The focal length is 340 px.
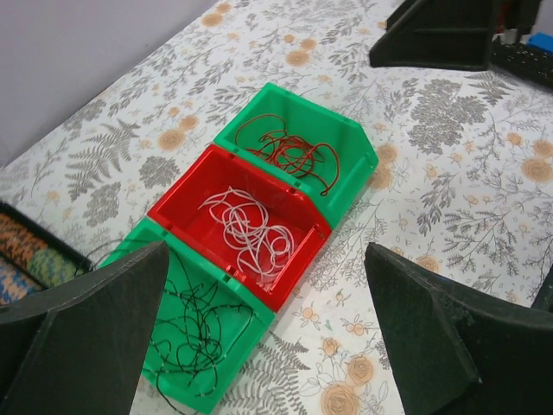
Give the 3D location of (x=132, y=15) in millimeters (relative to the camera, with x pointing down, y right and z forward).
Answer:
(-330, -231, 565)

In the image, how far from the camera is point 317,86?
558mm

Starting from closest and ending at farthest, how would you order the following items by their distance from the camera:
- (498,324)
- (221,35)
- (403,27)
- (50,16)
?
(498,324) < (403,27) < (50,16) < (221,35)

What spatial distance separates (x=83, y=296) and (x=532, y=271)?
48.7cm

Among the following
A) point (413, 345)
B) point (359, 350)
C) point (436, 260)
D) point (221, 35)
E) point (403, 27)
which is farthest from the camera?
point (221, 35)

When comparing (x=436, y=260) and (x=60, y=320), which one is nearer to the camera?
(x=60, y=320)

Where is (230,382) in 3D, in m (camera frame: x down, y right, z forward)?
(0.177, -0.041, 0.346)

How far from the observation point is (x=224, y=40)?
62.6cm

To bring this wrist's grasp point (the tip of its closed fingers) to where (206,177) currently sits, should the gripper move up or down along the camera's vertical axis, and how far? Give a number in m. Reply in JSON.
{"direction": "up", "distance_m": 0.060}

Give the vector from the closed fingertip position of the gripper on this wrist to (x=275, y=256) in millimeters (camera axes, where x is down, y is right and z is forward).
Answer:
(40, 8, 282)

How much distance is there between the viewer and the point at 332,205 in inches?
16.10

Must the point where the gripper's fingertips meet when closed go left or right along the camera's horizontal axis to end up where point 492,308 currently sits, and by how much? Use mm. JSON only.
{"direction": "right", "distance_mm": 53}

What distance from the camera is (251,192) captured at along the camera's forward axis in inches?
17.18

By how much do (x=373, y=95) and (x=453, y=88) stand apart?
12.7 cm

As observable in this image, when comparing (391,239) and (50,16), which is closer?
(391,239)

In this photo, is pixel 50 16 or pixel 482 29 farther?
pixel 50 16

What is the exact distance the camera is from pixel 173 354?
0.381m

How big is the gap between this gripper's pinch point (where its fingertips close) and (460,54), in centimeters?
19.4

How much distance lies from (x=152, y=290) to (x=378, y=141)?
444 mm

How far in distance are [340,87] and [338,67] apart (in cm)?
4.8

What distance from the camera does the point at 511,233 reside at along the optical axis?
42.5 cm

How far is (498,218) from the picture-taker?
43.5cm

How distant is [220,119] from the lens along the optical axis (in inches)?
21.30

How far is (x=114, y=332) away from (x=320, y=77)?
0.550m

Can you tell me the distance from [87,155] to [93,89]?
136mm

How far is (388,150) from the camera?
49.3cm

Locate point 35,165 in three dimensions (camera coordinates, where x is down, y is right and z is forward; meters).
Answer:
(-0.071, -0.369, 0.528)
